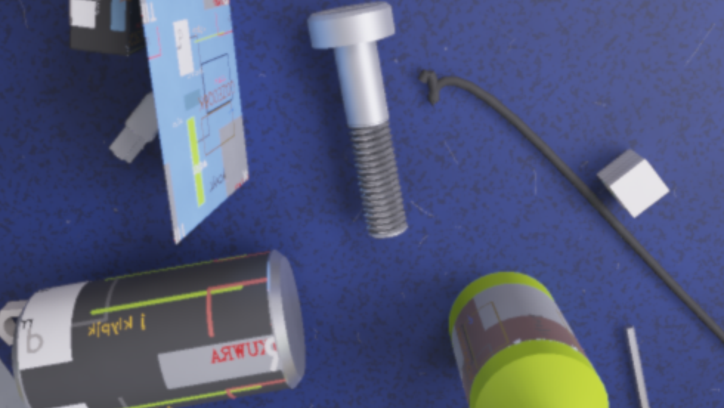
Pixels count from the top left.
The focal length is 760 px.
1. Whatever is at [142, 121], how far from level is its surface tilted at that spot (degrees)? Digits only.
1
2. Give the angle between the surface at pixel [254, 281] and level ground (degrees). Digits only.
60
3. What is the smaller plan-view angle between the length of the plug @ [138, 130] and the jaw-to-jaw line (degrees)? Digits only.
48
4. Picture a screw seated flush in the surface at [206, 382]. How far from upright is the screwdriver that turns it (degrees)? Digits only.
17
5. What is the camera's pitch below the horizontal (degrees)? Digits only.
71
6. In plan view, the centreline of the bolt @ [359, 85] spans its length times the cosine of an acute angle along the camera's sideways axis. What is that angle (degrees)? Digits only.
80
